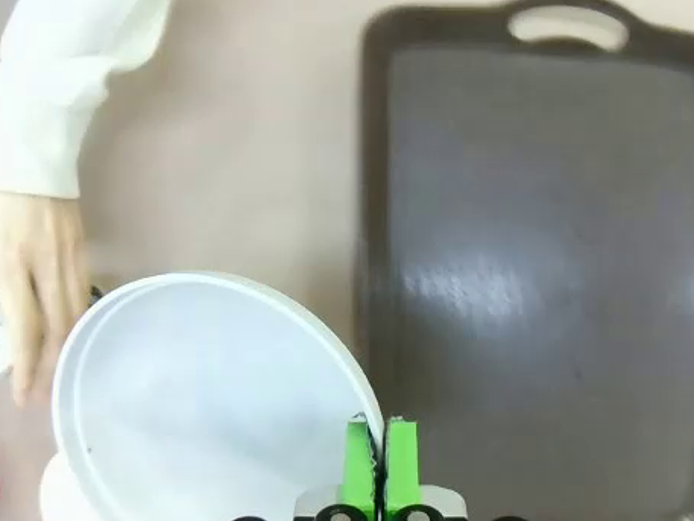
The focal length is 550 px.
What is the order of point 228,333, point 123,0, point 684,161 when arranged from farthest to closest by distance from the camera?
point 684,161, point 123,0, point 228,333

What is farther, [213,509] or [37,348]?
[37,348]

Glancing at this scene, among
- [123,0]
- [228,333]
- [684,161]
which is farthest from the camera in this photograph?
[684,161]

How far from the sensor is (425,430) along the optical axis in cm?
35.6

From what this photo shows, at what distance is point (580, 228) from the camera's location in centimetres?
34.9

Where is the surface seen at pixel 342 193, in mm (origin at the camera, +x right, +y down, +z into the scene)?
(-3, -44, 362)

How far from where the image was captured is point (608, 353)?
34.8cm

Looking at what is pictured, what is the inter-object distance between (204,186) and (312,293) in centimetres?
10.5

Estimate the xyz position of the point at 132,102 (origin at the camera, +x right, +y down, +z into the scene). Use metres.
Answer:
(-0.155, -0.116, 0.368)

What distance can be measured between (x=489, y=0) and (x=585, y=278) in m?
0.21

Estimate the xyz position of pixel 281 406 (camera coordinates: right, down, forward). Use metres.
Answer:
(-0.021, 0.045, 0.167)

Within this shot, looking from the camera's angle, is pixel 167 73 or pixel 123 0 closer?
pixel 123 0

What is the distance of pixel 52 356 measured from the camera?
27.4 centimetres

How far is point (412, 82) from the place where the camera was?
35.6 centimetres

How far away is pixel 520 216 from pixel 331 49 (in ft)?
0.56

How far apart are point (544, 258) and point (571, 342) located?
2.38 inches

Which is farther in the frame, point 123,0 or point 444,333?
point 444,333

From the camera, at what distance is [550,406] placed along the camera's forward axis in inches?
13.81

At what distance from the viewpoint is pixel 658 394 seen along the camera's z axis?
13.66 inches

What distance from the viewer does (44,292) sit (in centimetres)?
26.7

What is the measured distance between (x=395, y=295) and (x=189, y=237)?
0.477 feet

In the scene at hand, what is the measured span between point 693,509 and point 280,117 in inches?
17.15

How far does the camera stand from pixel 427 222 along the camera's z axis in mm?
355
